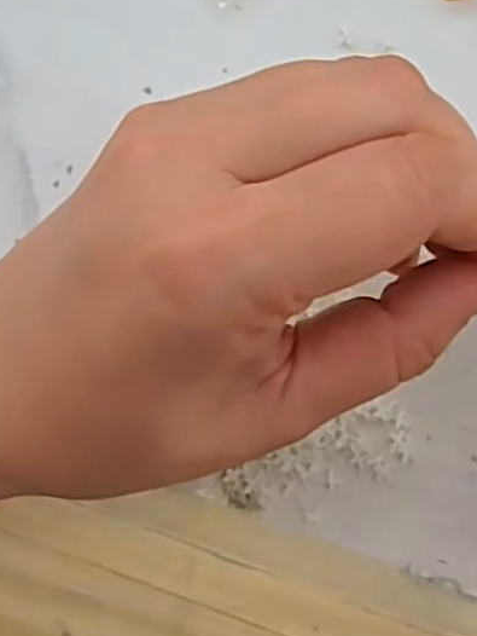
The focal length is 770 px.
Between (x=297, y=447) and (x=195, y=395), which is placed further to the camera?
(x=297, y=447)

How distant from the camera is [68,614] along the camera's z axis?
0.219m

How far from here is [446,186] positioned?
0.122 m

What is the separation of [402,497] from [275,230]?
0.131 m

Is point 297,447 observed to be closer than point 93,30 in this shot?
Yes

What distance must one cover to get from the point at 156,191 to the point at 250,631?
13.8 centimetres

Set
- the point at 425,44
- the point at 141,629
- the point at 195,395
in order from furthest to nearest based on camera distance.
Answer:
the point at 425,44 → the point at 141,629 → the point at 195,395

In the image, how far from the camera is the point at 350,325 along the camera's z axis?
5.92 inches

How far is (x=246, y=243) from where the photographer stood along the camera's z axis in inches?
4.62

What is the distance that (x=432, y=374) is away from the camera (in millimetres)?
231

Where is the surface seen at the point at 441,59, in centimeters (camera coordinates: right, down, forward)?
(6.7, -8.5, 24.2)

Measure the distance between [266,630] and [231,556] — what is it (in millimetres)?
20

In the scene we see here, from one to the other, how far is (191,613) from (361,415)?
7.0 cm

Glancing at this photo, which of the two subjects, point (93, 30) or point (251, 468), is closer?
point (251, 468)

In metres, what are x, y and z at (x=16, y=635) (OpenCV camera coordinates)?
(-0.058, 0.083, 0.219)

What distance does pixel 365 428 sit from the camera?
0.743 ft

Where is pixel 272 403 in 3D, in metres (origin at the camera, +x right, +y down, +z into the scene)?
(0.007, 0.016, 0.151)

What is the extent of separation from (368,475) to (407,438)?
0.61 inches

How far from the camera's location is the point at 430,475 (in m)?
0.225

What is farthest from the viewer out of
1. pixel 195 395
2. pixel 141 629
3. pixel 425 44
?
pixel 425 44

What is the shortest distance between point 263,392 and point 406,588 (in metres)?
0.100

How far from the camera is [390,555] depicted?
223 mm

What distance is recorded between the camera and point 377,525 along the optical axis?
0.224 m
